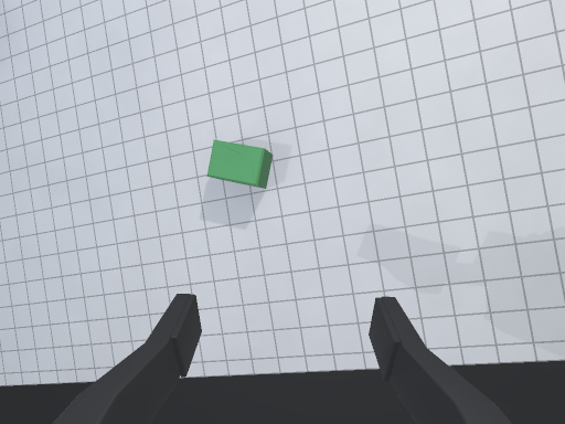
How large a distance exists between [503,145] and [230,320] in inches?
10.10

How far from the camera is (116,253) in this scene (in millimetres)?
265

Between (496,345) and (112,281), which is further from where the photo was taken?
(112,281)

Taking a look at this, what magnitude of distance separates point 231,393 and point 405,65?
107.7cm

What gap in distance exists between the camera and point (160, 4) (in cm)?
25.2

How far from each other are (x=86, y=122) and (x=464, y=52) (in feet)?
1.107

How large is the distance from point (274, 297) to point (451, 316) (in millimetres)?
138

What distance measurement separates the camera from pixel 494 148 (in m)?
0.198

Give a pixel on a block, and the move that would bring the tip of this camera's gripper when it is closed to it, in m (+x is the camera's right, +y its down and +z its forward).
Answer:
(240,163), offset (-0.034, -0.080, 0.093)

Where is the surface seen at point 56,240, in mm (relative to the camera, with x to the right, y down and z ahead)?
(-232, 29, 279)

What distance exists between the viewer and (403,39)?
0.210 m

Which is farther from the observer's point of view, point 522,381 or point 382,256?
point 522,381

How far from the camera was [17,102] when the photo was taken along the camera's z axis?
28.7cm

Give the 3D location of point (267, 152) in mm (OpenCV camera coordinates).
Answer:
(-12, -46, 214)

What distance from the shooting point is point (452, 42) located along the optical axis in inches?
7.98

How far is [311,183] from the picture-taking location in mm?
225

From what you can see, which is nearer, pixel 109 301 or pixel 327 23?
pixel 327 23

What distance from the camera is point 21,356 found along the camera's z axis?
0.953ft
